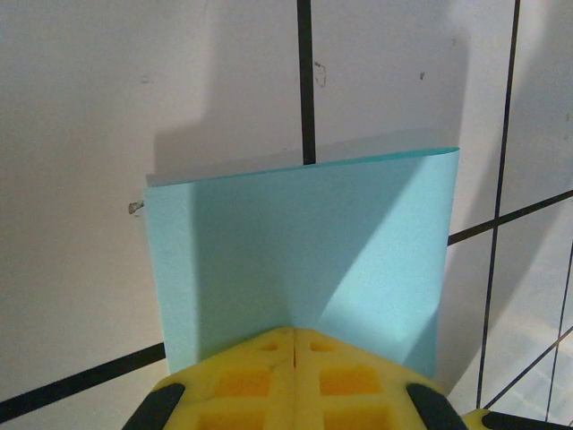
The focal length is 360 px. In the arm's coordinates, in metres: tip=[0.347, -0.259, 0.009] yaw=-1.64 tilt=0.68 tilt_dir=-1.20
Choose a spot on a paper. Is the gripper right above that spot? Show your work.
Paper: pixel (304, 251)
Spot straight below the gripper: (288, 344)
Error right in the image ~ 0.003 m
Error up in the image ~ 0.026 m
Image right, in the arm's axes = (cos(yaw), sin(yaw)) = (cos(-1.64), sin(-1.64)) = (-0.069, -0.998)
Image up, in the arm's axes = (-sin(yaw), cos(yaw)) = (0.998, -0.069)
Move = error right * image right + error up * image up = 0.003 * (-0.069, -0.998) + 0.026 * (0.998, -0.069) = (0.026, -0.005) m
New position = tip + move = (0.347, -0.259) + (0.026, -0.005) = (0.373, -0.264) m
Distance to move = sqrt(0.026**2 + (-0.005)**2) = 0.026 m
Lined up (within 0.02 m)? 0.026 >= 0.02, so no
